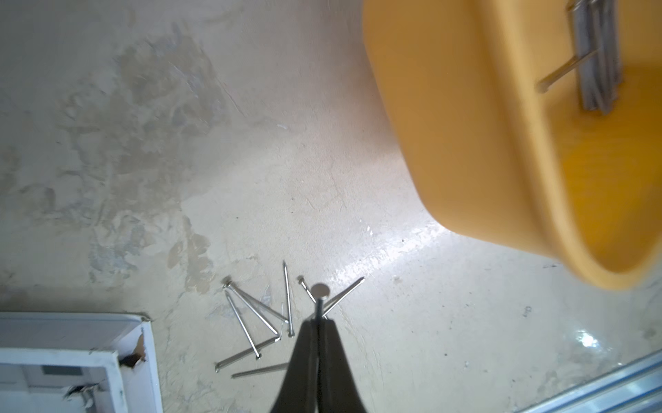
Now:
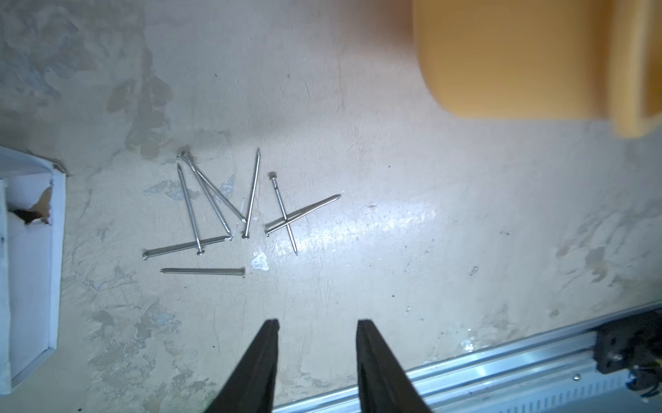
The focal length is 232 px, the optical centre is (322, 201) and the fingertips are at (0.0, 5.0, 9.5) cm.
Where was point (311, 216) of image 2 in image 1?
[344, 303]
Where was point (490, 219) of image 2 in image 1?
[526, 258]
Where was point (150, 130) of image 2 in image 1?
[200, 272]
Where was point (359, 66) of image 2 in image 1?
[349, 171]
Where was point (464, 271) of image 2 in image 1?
[516, 313]
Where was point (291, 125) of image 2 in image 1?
[305, 234]
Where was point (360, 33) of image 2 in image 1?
[342, 146]
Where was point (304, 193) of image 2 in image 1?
[332, 285]
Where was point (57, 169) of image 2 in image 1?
[144, 320]
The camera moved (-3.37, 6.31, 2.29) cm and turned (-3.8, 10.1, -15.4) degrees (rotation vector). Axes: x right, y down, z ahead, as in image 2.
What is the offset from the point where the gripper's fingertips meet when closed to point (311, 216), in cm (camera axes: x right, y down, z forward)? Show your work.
Match in image 1: (344, 303)
Lens distortion: small, but non-square pixels can throw off triangulation
Depth by eye ~ 21.2 cm
Right of the camera = (x - centre x) * depth / focal length = (311 - 322) * 21.2 / 232 = -1.0 cm
Down from the camera = (y - centre y) * depth / focal length = (216 - 201) * 21.2 / 232 = 1.4 cm
From the fingertips = (right, down, depth) - fingertips = (-1.0, 1.4, 21.2) - (0.0, 5.0, 9.5) = (-1.0, -3.6, 11.7) cm
Would closing now pinch that exact spot? no
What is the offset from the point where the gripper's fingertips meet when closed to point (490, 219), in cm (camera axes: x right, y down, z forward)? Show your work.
Match in image 1: (526, 258)
Lens distortion: small
With the camera's turn undone = (526, 258) rotated by (3.8, -10.1, 15.4) degrees = (444, 276)
Disparity in y = 276 - 219 = 57 px
Pixels from centre = 276 - 201 = 75 px
Depth = (focal length * move down - pixels from centre * move ahead) / disparity = (232 * 6.31 - 75 * 2.29) / 57 = (1463.92 - 171.75) / 57 = 1292.17 / 57 = 22.7 cm
Right of the camera = (x - centre x) * depth / focal length = (490 - 322) * 22.7 / 232 = 16.4 cm
Down from the camera = (y - centre y) * depth / focal length = (219 - 201) * 22.7 / 232 = 1.8 cm
From the fingertips = (right, down, depth) - fingertips = (16.4, 1.8, 22.7) - (0.0, 5.0, 9.5) = (16.4, -3.2, 13.2) cm
Would closing now pinch that exact spot? no
